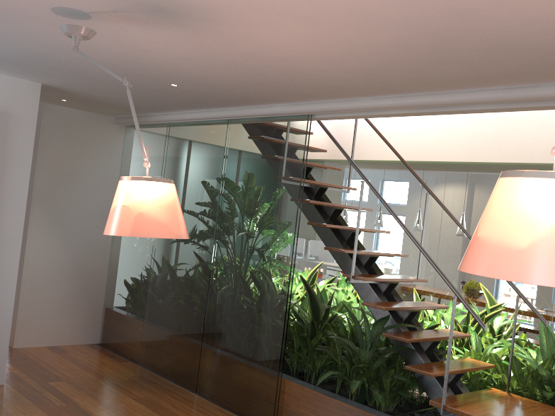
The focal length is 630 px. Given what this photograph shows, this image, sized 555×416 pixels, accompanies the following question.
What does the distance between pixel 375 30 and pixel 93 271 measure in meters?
4.63

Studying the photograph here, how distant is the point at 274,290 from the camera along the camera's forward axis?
4.59m

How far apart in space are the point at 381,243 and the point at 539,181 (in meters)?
5.71

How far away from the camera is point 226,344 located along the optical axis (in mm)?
4927

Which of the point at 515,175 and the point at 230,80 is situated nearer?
the point at 515,175

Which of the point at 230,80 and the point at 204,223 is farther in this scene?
the point at 204,223

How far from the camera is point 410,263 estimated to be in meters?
6.70

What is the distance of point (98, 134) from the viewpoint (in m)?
6.29

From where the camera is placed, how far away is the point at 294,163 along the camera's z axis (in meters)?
4.55

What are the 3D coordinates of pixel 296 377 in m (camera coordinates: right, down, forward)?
(0.14, 1.28, 4.76)

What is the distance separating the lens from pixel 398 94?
3.80 meters

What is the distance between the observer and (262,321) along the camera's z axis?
4.65m

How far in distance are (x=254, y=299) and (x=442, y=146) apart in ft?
9.12

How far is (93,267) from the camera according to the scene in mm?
6359

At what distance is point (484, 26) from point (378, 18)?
399 mm

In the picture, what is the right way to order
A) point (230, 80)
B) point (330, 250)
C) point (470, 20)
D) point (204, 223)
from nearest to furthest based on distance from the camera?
point (470, 20), point (230, 80), point (330, 250), point (204, 223)

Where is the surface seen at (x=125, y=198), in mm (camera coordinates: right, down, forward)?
(-602, -38, 2466)

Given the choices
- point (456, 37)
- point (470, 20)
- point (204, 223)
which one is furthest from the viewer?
point (204, 223)

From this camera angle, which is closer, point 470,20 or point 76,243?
point 470,20

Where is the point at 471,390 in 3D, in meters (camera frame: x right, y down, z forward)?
(1.46, 1.38, 4.81)

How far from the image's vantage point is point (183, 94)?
4603mm

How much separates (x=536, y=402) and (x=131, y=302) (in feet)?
12.0

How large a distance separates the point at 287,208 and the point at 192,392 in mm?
1806
